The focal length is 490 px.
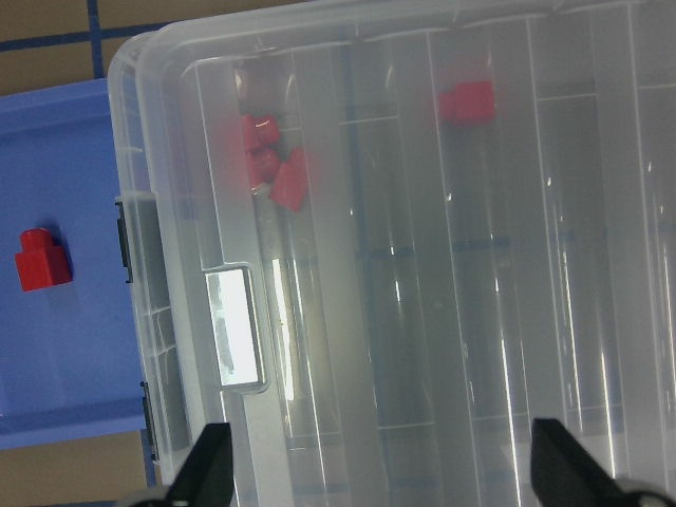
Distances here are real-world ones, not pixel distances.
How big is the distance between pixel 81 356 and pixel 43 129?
22.5 centimetres

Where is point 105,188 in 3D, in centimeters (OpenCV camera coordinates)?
(-23.0, -6.2, 47.3)

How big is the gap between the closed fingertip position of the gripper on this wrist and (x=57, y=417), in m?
0.449

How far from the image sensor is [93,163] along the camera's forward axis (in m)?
0.472

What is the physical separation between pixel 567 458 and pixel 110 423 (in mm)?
465

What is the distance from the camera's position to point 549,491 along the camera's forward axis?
132 mm

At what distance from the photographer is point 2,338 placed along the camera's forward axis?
0.485 m

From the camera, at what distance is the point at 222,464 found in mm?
134

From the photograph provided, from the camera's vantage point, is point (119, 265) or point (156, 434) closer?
point (156, 434)

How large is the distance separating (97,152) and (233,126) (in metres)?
0.229

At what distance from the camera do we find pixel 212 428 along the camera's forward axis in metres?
0.140

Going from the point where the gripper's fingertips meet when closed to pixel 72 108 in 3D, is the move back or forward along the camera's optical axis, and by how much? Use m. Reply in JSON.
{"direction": "forward", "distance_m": 0.298}

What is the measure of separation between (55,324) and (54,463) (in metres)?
0.142

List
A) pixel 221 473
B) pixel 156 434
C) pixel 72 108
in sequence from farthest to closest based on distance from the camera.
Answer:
pixel 72 108 → pixel 156 434 → pixel 221 473

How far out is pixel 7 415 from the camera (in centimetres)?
49.0

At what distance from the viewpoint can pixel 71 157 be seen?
18.60 inches

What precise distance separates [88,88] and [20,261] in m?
0.173

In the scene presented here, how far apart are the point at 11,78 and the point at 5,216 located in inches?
5.19

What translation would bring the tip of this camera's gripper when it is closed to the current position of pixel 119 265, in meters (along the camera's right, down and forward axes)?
(-0.229, -0.046, 0.316)

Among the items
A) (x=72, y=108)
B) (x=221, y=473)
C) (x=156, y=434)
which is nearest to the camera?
(x=221, y=473)

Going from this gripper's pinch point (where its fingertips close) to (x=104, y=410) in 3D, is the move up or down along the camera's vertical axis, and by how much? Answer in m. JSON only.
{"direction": "down", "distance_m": 0.098}

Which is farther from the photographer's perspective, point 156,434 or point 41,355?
point 41,355

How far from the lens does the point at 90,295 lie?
48.1cm

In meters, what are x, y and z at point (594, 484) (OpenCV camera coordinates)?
(0.057, 0.053, 0.110)

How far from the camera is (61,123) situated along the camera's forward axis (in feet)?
1.543

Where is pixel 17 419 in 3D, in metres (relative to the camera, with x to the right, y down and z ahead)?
(-0.325, 0.167, 0.485)
